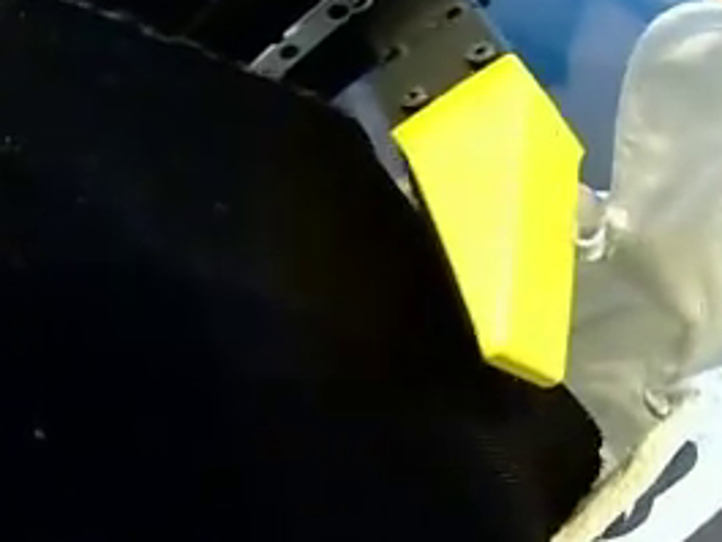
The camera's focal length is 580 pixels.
Determine whether the surface at (701,532) is positioned at a distance of less than 300 mm from the camera.
Yes.
am i right that the surface at (587,167) is further from camera than the surface at (589,64)
No.
Please estimate how far the surface at (524,17) lies from the surface at (595,91).
107 mm.
Between the surface at (589,64) and the surface at (584,55), how far is it?
13 mm.
